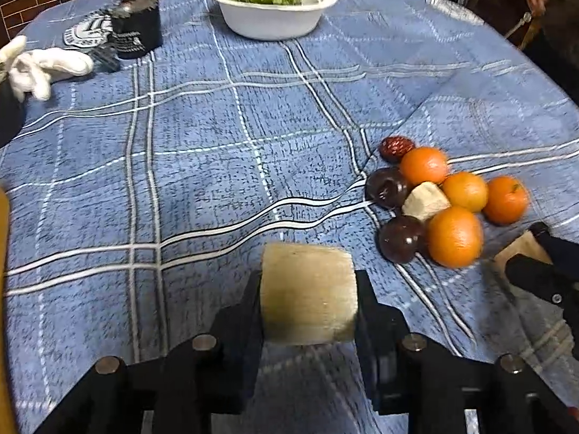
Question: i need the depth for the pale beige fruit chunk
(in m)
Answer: 0.098 metres

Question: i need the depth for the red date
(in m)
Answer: 0.220 metres

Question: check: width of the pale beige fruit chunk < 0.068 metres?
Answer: Yes

